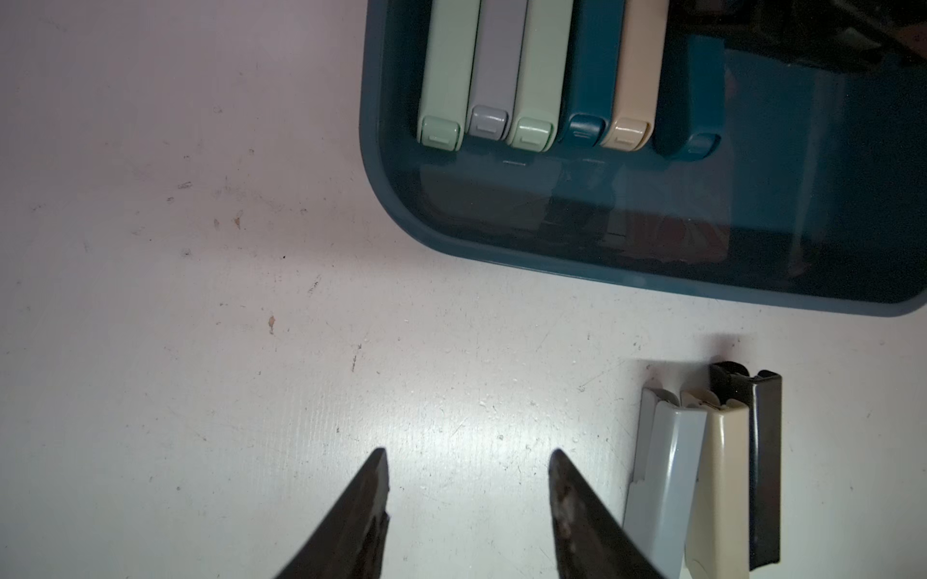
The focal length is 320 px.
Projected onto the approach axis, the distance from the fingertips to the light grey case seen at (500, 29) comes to 7 inches.
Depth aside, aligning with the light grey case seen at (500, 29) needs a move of 1 inch right and 5 inches up.
